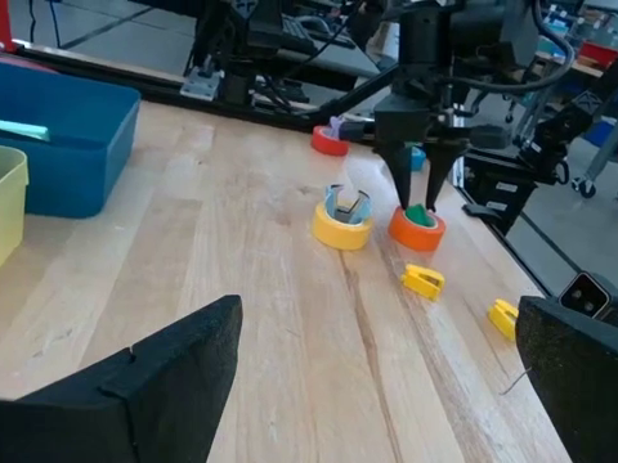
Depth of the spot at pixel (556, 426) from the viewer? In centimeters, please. Close to 8.4 centimeters.
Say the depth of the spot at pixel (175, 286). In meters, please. I'd say 0.328 meters.
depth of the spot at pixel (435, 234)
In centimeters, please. About 46.0 centimeters.
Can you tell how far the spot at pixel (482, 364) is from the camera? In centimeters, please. That's 32.6 centimeters.
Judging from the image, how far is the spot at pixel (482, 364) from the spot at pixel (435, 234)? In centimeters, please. The distance is about 16.9 centimeters.
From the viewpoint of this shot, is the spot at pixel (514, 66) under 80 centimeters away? yes
